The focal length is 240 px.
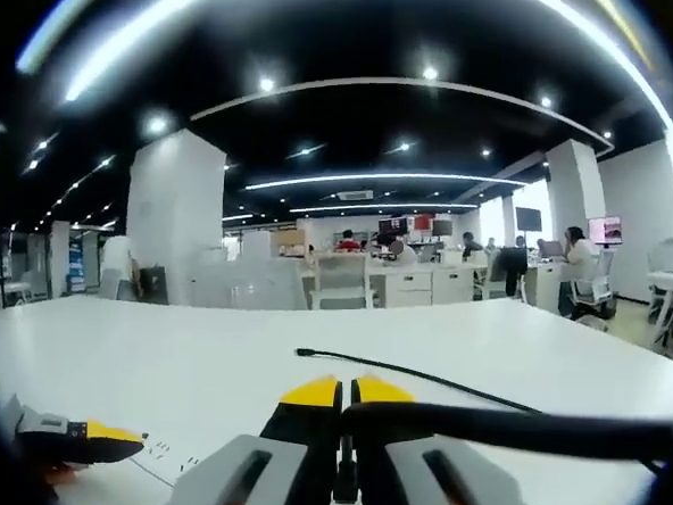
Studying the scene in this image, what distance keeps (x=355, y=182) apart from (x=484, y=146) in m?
2.691

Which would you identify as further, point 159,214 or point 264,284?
point 159,214

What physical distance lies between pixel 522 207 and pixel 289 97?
11.586 feet

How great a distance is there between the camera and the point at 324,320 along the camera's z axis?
0.598 metres

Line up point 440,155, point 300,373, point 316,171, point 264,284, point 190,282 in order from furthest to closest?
1. point 316,171
2. point 440,155
3. point 190,282
4. point 264,284
5. point 300,373

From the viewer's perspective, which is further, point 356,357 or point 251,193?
point 251,193

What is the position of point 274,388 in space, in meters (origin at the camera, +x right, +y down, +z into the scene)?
(-0.081, 0.174, 0.267)

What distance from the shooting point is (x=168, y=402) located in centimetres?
19.7

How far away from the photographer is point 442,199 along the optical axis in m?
4.916

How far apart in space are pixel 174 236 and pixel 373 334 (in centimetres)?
252.6

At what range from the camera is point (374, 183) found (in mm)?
4801

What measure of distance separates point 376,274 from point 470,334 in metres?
1.649

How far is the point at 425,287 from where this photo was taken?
6.340 feet

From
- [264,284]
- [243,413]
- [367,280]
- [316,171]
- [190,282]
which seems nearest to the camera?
[243,413]

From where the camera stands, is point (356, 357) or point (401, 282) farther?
point (401, 282)

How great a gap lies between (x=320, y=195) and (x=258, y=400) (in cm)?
490.6

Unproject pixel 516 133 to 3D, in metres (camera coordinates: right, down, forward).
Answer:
(2.916, -1.994, 2.752)

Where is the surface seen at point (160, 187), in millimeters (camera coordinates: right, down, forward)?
(-2034, -771, 2163)

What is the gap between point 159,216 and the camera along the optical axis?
7.089 feet

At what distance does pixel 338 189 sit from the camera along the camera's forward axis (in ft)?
16.029

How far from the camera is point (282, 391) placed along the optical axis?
0.259 metres

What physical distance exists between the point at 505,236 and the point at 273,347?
591.1 cm

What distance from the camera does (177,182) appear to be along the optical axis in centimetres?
218.4
